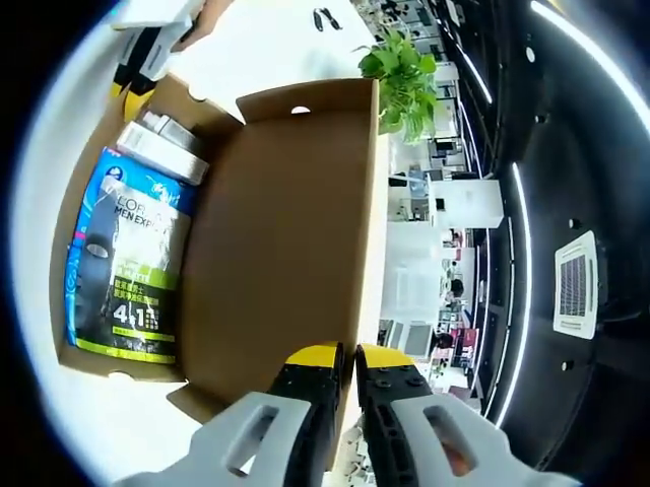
The surface at [469, 357] is at a depth of 2.43 meters.
The surface at [453, 301] is at a depth of 4.79 meters.
The surface at [286, 388] is at a depth of 0.06 meters.
The surface at [483, 237] is at a depth of 4.80 meters.
The surface at [489, 196] is at a depth of 4.41 meters.
The surface at [459, 190] is at a depth of 4.82 meters.
From the lens, the surface at [504, 284] is about 3.95 meters away.
